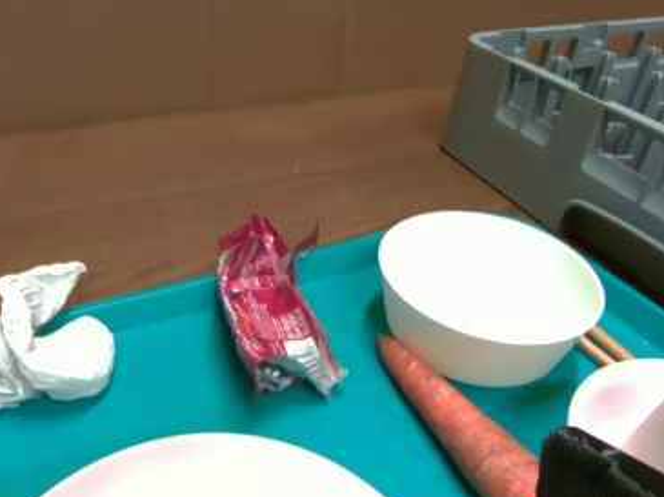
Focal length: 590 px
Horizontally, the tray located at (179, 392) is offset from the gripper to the left.
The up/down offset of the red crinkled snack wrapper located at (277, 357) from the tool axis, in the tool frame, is 0.11 m down.
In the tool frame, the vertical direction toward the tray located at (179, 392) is down.
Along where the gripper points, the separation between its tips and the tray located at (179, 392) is 0.17 m.
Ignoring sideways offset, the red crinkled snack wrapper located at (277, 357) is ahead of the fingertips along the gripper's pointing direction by 0.17 m.
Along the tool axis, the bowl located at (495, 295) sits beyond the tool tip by 0.23 m.
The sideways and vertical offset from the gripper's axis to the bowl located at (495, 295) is 0.14 m to the right and 0.11 m down.
